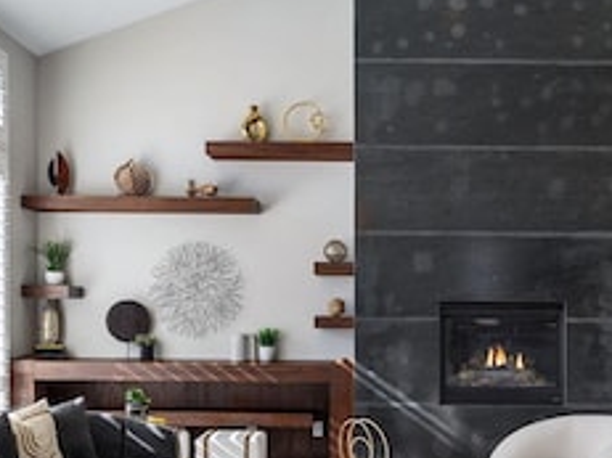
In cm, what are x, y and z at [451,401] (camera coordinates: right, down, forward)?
(102, 119, 548)

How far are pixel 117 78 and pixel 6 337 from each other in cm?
217

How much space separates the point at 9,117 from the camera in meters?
6.51

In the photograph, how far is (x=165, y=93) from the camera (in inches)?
268

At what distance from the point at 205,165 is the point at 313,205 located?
91cm

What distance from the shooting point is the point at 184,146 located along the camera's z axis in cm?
675

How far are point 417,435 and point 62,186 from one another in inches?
134

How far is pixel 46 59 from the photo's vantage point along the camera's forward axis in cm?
704

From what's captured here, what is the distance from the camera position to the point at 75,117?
693 centimetres

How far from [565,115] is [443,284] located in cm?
144

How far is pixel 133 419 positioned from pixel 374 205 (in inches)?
83.8

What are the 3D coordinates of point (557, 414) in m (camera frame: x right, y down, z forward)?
(1.73, 1.27, 5.32)

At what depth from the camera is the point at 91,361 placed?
6.26 meters

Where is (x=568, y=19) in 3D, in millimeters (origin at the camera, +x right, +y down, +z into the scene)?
(1825, -1431, 5625)

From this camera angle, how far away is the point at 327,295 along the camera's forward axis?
21.0 ft

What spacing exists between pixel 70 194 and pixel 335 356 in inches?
95.3

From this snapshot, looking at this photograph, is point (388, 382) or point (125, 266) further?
point (125, 266)

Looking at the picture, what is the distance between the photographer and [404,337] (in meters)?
5.59

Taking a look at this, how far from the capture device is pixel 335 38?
664 centimetres

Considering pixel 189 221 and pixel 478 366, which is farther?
pixel 189 221
